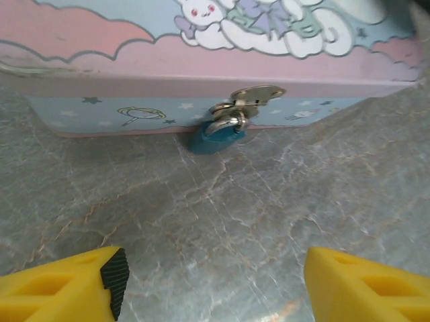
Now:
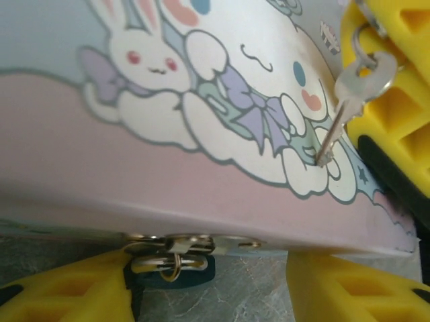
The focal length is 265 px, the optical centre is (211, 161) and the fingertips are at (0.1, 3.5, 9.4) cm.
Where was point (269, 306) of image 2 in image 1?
[313, 152]
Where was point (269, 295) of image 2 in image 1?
[313, 145]
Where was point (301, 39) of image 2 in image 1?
out of view
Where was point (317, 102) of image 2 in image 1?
out of view
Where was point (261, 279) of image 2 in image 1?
[306, 133]
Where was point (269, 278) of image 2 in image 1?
[313, 133]
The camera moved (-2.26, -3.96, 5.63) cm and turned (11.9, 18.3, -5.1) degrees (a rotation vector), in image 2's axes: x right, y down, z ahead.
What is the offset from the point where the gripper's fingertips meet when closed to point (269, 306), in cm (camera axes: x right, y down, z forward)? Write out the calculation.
In image 1: (313, 152)
Lens distortion: small
Without the rotation = (313, 152) rotated by (-11.9, -18.3, 5.1) degrees = (222, 212)
Disparity in y = 212 - 306 = -94 px
Pixels from centre = 212 - 161 = 51 px
Depth = (focal length * move down - pixels from centre * move ahead) / disparity = (265 * (-3.96) - 51 * 5.63) / (-94) = (-1049.4 - 287.13) / (-94) = -1336.53 / (-94) = 14.2 cm
Right of the camera = (x - centre x) * depth / focal length = (269 - 211) * 14.2 / 265 = 3.1 cm
Down from the camera = (y - centre y) * depth / focal length = (306 - 161) * 14.2 / 265 = 7.8 cm
Offset = (right, down, depth) - fingertips = (3.1, 7.8, 14.2) - (0.1, 3.5, 9.4) = (3.0, 4.3, 4.8) cm
Between the fingers? no
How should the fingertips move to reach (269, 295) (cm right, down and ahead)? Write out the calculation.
In image 1: (313, 145)
Lens distortion: small
Without the rotation = (313, 145) rotated by (-11.9, -18.3, 5.1) degrees = (223, 205)
Disparity in y = 205 - 295 = -90 px
Pixels from centre = 205 - 161 = 44 px
Depth = (focal length * move down - pixels from centre * move ahead) / disparity = (265 * (-3.96) - 44 * 5.63) / (-90) = (-1049.4 - 247.72) / (-90) = -1297.12 / (-90) = 14.4 cm
Right of the camera = (x - centre x) * depth / focal length = (269 - 211) * 14.4 / 265 = 3.2 cm
Down from the camera = (y - centre y) * depth / focal length = (295 - 161) * 14.4 / 265 = 7.3 cm
Offset = (right, down, depth) - fingertips = (3.2, 7.3, 14.4) - (0.1, 3.5, 9.4) = (3.1, 3.8, 5.0) cm
Between the fingers? no
